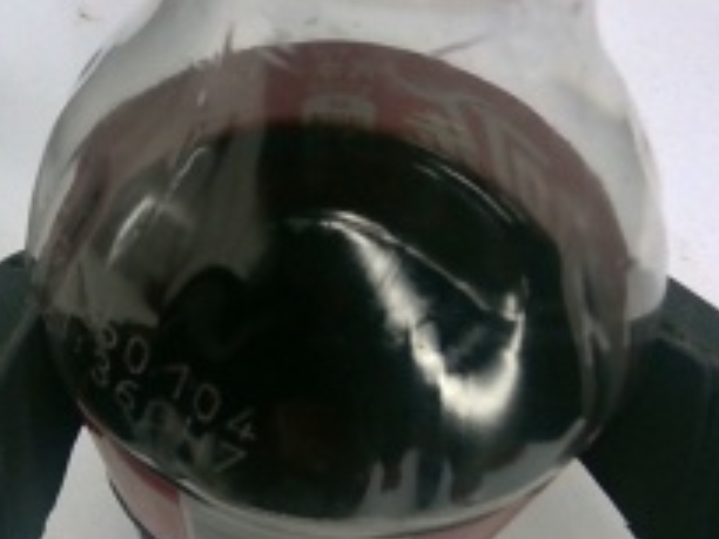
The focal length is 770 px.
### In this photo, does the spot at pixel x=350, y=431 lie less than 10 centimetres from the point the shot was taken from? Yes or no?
yes

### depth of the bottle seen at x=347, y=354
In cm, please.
Seen from the camera, the bottle seen at x=347, y=354 lies at a depth of 6.9 centimetres.

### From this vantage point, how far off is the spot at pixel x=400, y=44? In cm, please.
The distance from the camera to the spot at pixel x=400, y=44 is 6.6 centimetres.

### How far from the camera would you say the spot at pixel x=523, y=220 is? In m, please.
The spot at pixel x=523, y=220 is at a depth of 0.072 metres.

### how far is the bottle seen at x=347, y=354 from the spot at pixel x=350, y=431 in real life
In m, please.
The Euclidean distance from the spot at pixel x=350, y=431 to the bottle seen at x=347, y=354 measures 0.007 metres.

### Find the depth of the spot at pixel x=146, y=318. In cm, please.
From the lens, the spot at pixel x=146, y=318 is about 7.0 centimetres away.

